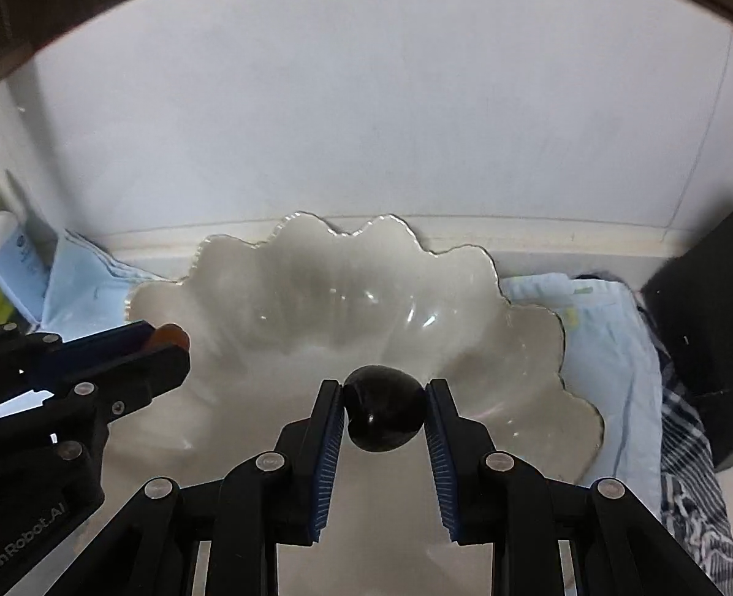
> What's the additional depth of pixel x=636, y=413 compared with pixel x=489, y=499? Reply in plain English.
Pixel x=636, y=413 is farther by 4.6 in.
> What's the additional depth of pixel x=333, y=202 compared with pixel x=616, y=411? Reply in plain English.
Pixel x=333, y=202 is farther by 2.6 in.
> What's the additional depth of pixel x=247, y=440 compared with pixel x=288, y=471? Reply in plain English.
Pixel x=247, y=440 is farther by 5.2 in.
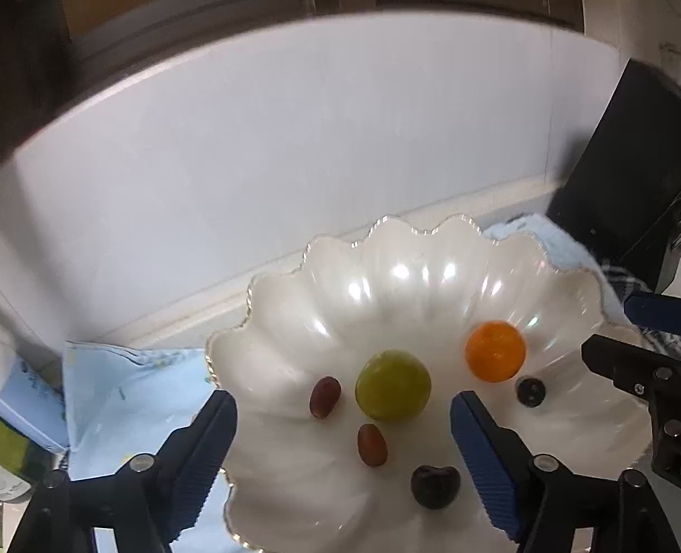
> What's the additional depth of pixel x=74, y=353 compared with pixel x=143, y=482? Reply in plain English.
Pixel x=74, y=353 is farther by 6.8 in.
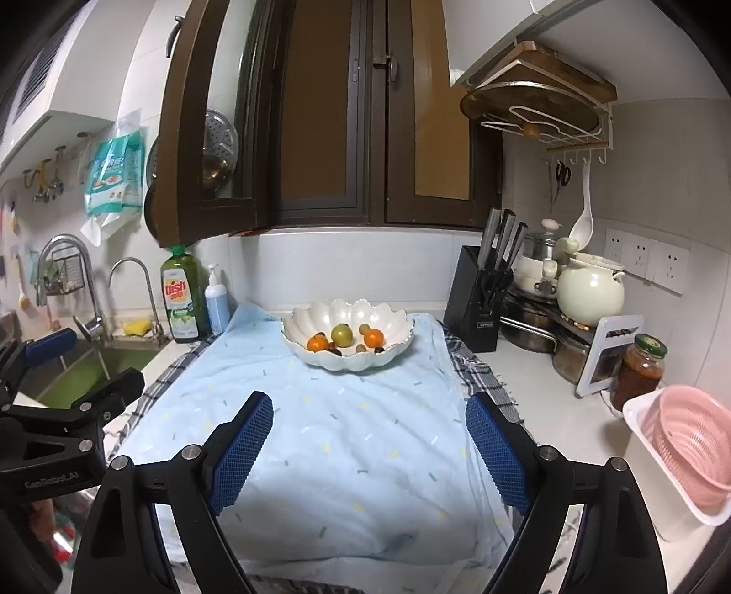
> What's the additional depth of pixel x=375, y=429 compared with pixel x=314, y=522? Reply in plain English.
Pixel x=375, y=429 is farther by 5.8 in.
